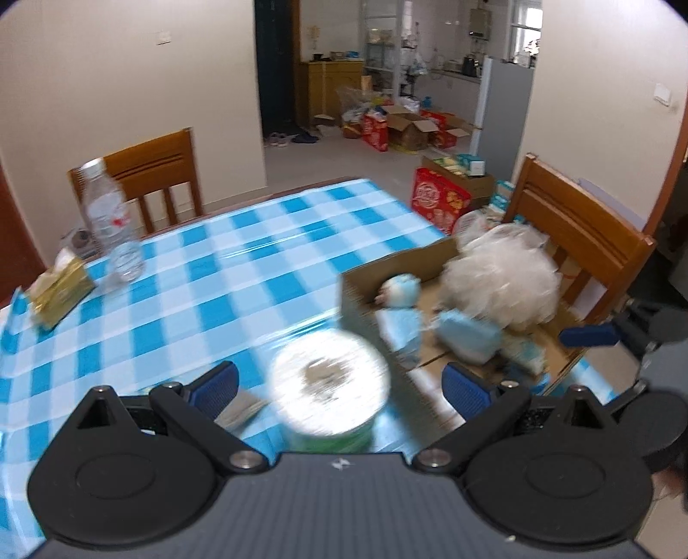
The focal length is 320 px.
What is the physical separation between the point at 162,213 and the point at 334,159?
1.594 metres

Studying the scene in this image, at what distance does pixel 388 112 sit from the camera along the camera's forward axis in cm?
290.7

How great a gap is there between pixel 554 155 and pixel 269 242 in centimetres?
160.1

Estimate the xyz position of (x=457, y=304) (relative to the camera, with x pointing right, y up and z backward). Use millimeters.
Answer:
(137, -19, -361)

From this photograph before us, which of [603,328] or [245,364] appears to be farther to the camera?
[245,364]

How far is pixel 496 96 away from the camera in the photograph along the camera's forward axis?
1.668 metres

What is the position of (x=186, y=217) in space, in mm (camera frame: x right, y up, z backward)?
(-1038, 473, -1948)

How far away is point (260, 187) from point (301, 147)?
1117 millimetres

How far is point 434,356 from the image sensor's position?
1.192 ft

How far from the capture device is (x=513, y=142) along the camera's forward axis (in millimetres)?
1727

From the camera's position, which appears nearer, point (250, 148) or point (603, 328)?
point (603, 328)

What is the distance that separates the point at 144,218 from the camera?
80.1 cm

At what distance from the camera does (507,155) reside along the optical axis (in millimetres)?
1804

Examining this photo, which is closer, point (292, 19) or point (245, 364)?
point (245, 364)

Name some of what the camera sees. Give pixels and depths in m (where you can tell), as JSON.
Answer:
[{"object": "box", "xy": [356, 296]}, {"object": "checked table", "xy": [224, 267], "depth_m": 0.499}, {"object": "white puff", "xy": [501, 280], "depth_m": 0.306}, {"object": "paper roll", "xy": [331, 387], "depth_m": 0.248}]

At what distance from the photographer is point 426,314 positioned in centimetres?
41.4

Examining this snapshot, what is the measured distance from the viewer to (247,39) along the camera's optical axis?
1439mm

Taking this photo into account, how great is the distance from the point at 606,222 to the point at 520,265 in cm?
42.8
